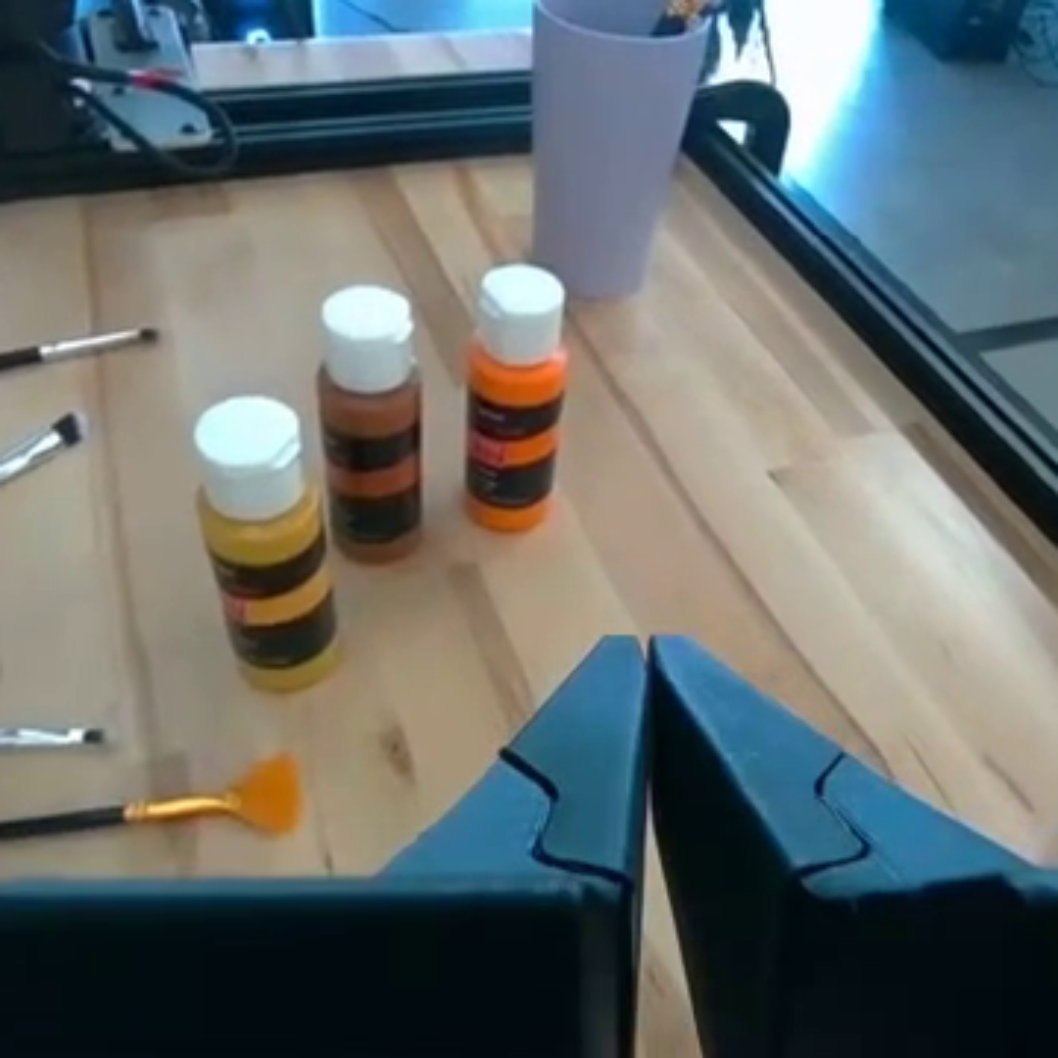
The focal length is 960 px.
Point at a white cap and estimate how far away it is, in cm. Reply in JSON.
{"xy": [524, 295], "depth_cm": 30.2}
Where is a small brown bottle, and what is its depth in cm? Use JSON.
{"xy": [365, 377], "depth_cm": 29.0}
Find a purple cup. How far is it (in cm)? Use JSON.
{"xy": [615, 74], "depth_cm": 39.3}
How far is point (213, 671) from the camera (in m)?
0.311
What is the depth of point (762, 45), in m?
2.521
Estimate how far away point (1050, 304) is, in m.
2.121
